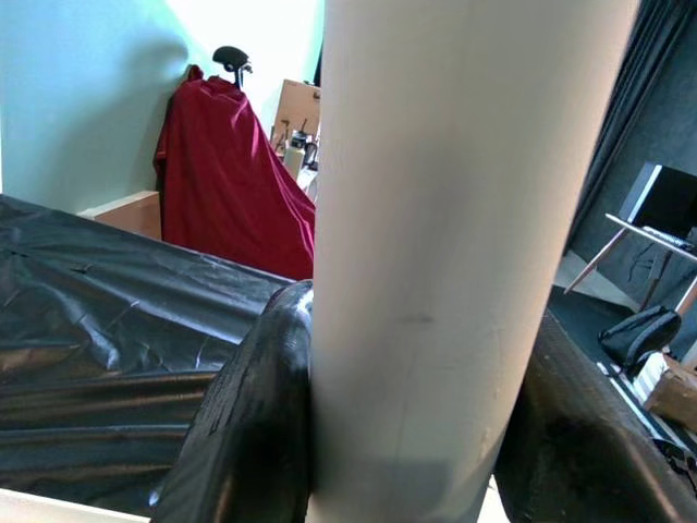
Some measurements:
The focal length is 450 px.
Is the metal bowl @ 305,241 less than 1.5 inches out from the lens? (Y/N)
I'd need a view that shows the metal bowl, and this one doesn't.
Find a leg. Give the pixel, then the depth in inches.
457,218, 2.2 inches
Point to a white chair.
I can't spot any white chair.
